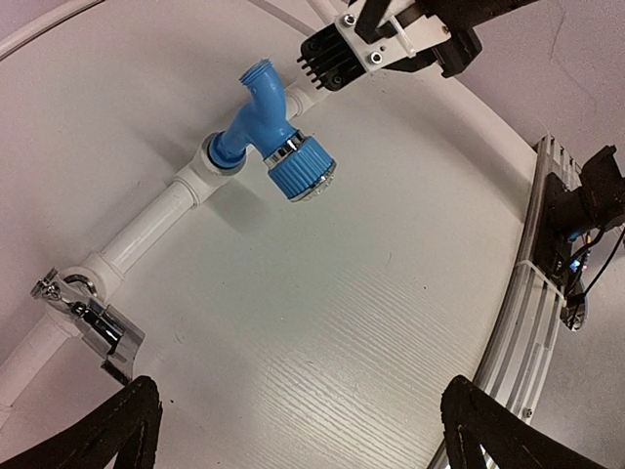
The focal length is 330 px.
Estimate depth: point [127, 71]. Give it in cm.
That's 32.2 cm.
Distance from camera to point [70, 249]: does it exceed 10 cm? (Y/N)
Y
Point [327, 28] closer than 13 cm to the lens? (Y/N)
N
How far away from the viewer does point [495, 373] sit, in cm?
About 28.2 cm from the camera.
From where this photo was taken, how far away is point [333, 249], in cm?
Point [333, 249] sits about 30.0 cm away.
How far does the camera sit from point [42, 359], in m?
That's 0.193 m.
